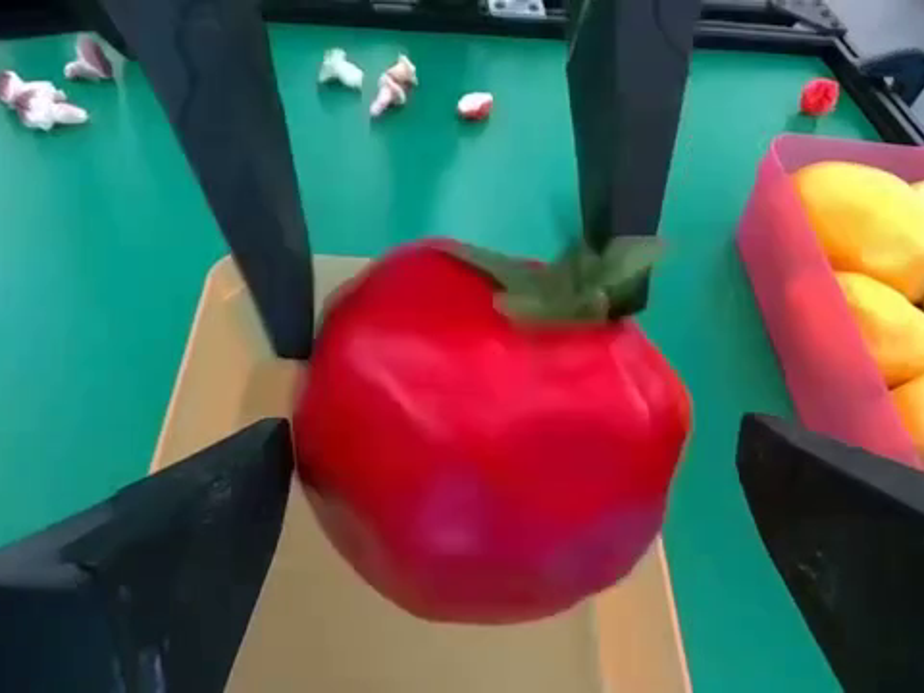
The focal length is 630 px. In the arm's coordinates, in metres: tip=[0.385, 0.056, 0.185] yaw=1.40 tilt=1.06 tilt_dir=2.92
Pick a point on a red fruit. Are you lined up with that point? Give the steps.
Red fruit: pixel (491, 426)
Where the gripper would land if it went straight down: (504, 450)
Offset right in the picture ≈ -0.006 m
Offset up in the picture ≈ -0.010 m, after correcting for the viewing angle (in raw pixels, the point is above the landing spot)
Picture right, in the arm's axes = (cos(yaw), sin(yaw)) = (cos(1.40), sin(1.40)) = (0.170, 0.985)
Picture up, in the arm's axes = (-sin(yaw), cos(yaw)) = (-0.985, 0.170)
Move = offset right · picture right + offset up · picture up = -0.006 · (0.170, 0.985) + (-0.010) · (-0.985, 0.170) = (0.009, -0.008) m
Target = tip + move = (0.385, 0.056) + (0.009, -0.008) = (0.394, 0.048) m
Distance to move = √(0.009² + (-0.008)²) = 0.012 m
Lined up (within 0.02 m)? 0.012 < 0.02, so yes
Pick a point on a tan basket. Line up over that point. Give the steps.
Tan basket: pixel (333, 641)
Where the gripper would land if it went straight down: (504, 450)
Offset right in the picture ≈ -0.041 m
Offset up in the picture ≈ 0.013 m, after correcting for the viewing angle (in raw pixels, the point is below the landing spot)
Picture right, in the arm's axes = (cos(yaw), sin(yaw)) = (cos(1.40), sin(1.40)) = (0.170, 0.985)
Picture up, in the arm's axes = (-sin(yaw), cos(yaw)) = (-0.985, 0.170)
Move = offset right · picture right + offset up · picture up = -0.041 · (0.170, 0.985) + 0.013 · (-0.985, 0.170) = (-0.020, -0.038) m
Target = tip + move = (0.385, 0.056) + (-0.020, -0.038) = (0.365, 0.018) m
Distance to move = √((-0.020)² + (-0.038)²) = 0.043 m
Lined up already (within 0.02 m)? 0.043 ≥ 0.02, so no
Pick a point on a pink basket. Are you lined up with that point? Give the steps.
Pink basket: pixel (842, 401)
Where the gripper would land if it went straight down: (504, 450)
Offset right in the picture ≈ 0.197 m
Offset up in the picture ≈ 0.117 m
Picture right, in the arm's axes = (cos(yaw), sin(yaw)) = (cos(1.40), sin(1.40)) = (0.170, 0.985)
Picture up, in the arm's axes = (-sin(yaw), cos(yaw)) = (-0.985, 0.170)
Move = offset right · picture right + offset up · picture up = 0.197 · (0.170, 0.985) + 0.117 · (-0.985, 0.170) = (-0.082, 0.214) m
Target = tip + move = (0.385, 0.056) + (-0.082, 0.214) = (0.303, 0.270) m
Distance to move = √((-0.082)² + 0.214²) = 0.229 m
Lined up (within 0.02 m)? 0.229 ≥ 0.02, so no
